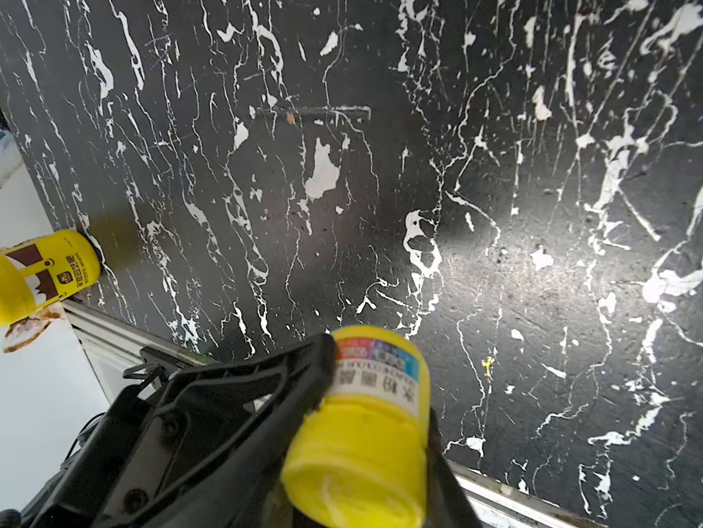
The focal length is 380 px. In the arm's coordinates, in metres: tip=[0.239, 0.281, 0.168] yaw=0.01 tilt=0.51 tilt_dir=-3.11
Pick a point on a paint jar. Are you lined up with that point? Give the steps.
Paint jar: at (355, 477)
Spot straight below the gripper: (362, 472)
Offset right in the picture ≈ 0.005 m
Offset up in the picture ≈ 0.018 m
Picture right, in the arm's axes = (cos(yaw), sin(yaw)) = (cos(0.01), sin(0.01)) = (1.000, 0.010)
Picture up, in the arm's axes = (-sin(yaw), cos(yaw)) = (-0.010, 1.000)
Move = offset right × picture right + offset up × picture up = 0.005 × (1.000, 0.010) + 0.018 × (-0.010, 1.000) = (0.005, 0.018) m
New position = tip + move = (0.239, 0.281) + (0.005, 0.018) = (0.244, 0.299) m
Length of the move = √(0.005² + 0.018²) = 0.019 m
Lined up (within 0.02 m)? 0.019 < 0.02, so yes
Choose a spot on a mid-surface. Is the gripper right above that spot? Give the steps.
Mid-surface: at (546, 142)
Spot straight below the gripper: (362, 472)
Offset right in the picture ≈ 0.016 m
Offset up in the picture ≈ 0.051 m
Picture right, in the arm's axes = (cos(yaw), sin(yaw)) = (cos(0.01), sin(0.01)) = (1.000, 0.010)
Picture up, in the arm's axes = (-sin(yaw), cos(yaw)) = (-0.010, 1.000)
Move = offset right × picture right + offset up × picture up = 0.016 × (1.000, 0.010) + 0.051 × (-0.010, 1.000) = (0.015, 0.051) m
New position = tip + move = (0.239, 0.281) + (0.015, 0.051) = (0.254, 0.332) m
Length of the move = √(0.015² + 0.051²) = 0.053 m
Lined up (within 0.02 m)? 0.053 ≥ 0.02, so no
